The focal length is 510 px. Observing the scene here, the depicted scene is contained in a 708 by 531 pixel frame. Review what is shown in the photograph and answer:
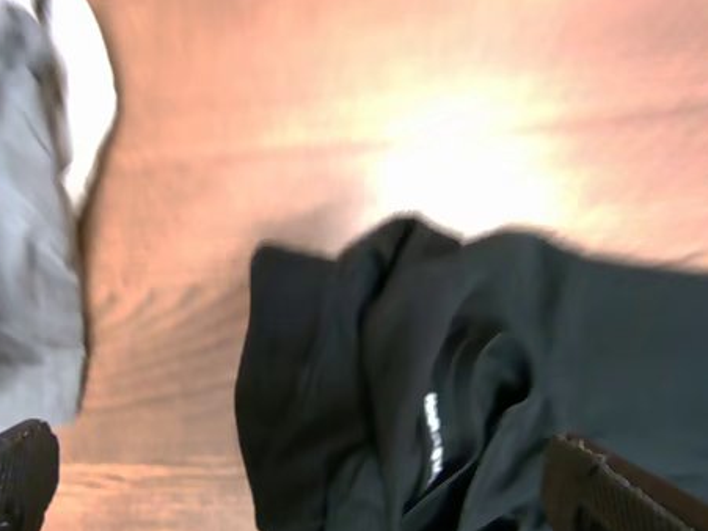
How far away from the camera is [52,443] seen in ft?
0.29

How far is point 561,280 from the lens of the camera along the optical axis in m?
0.35

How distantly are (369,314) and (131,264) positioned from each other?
0.17 metres

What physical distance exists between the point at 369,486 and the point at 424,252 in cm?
15.1

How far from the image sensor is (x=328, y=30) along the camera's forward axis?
357 millimetres

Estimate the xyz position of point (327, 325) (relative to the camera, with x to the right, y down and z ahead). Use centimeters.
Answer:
(-1.9, 4.1, 34.3)

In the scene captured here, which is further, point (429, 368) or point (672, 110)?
point (672, 110)

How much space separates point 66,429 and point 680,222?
0.45 meters

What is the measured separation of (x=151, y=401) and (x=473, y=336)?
225mm

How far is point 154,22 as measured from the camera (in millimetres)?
355

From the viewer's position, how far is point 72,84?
1.044 ft

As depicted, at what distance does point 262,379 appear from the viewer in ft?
1.12

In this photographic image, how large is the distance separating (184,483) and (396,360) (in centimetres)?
17.6

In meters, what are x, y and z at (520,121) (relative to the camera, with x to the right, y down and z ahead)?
(0.111, -0.097, 0.358)

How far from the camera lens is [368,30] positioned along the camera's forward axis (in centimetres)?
35.8

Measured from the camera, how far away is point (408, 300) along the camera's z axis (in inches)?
12.95

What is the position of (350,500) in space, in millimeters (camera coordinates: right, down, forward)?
(-3, 143, 309)

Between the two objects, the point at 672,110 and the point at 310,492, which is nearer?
the point at 310,492

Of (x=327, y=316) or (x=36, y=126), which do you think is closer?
(x=36, y=126)

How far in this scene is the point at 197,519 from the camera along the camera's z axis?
347 mm

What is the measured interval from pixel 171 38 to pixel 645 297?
372mm

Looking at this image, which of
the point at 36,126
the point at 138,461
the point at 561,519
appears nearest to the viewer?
the point at 561,519

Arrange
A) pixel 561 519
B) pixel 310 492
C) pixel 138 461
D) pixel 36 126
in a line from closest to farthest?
pixel 561 519 < pixel 36 126 < pixel 310 492 < pixel 138 461
